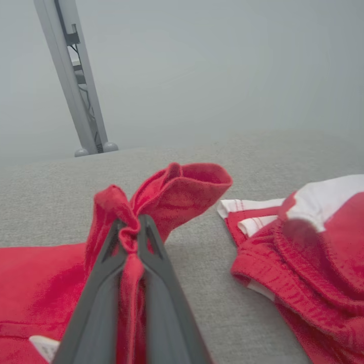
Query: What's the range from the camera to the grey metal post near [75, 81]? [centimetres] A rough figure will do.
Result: About 54 cm.
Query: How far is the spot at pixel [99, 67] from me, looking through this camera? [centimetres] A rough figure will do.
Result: About 53 cm.
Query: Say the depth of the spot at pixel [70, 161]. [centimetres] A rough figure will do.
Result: About 33 cm.
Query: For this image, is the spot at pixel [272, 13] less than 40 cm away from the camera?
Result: Nope.
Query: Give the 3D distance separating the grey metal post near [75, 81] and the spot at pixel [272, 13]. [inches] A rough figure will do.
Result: About 17 in.
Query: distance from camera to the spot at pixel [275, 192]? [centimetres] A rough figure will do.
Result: About 25 cm.
